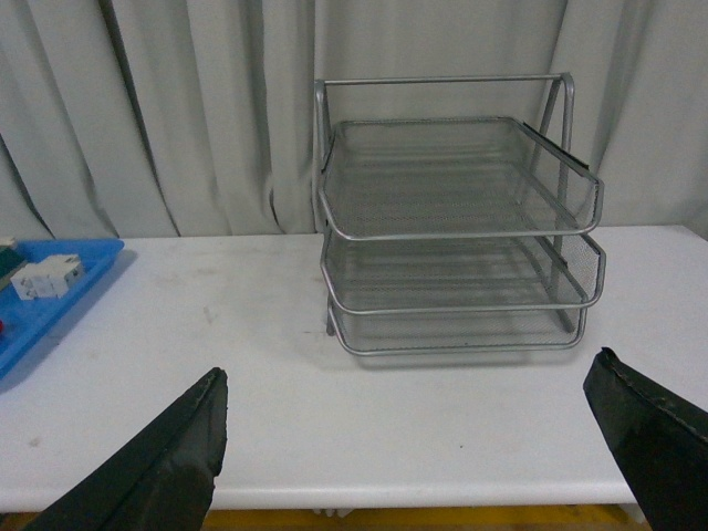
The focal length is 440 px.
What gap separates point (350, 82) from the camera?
0.565 metres

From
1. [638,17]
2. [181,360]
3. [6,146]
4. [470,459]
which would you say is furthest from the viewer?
[6,146]

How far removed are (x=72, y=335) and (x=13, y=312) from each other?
11.5 cm

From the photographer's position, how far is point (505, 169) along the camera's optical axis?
0.702 metres

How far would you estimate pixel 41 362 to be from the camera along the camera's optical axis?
1.667 feet

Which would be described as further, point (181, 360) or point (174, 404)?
point (181, 360)

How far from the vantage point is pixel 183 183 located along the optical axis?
0.699 metres

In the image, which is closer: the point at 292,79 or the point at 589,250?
the point at 589,250

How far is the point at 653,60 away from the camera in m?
0.602

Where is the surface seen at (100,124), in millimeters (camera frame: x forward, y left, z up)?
(641, 373, 215)

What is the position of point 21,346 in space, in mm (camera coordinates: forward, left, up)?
(505, 386, -88)

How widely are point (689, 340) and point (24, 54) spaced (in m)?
0.924

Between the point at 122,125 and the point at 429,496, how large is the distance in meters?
0.634

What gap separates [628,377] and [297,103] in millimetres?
602

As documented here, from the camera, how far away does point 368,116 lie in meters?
0.655

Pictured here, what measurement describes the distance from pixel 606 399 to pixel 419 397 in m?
0.373

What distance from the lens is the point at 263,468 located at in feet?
1.260

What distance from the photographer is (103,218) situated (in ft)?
2.433

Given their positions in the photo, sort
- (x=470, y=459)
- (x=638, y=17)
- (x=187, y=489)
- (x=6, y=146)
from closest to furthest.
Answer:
(x=187, y=489) < (x=470, y=459) < (x=638, y=17) < (x=6, y=146)

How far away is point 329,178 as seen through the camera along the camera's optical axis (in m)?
0.471

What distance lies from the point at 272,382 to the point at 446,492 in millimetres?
209

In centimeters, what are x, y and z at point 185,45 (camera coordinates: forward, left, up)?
(58.8, 22.8, 30.3)

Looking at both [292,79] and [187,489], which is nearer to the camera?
[187,489]
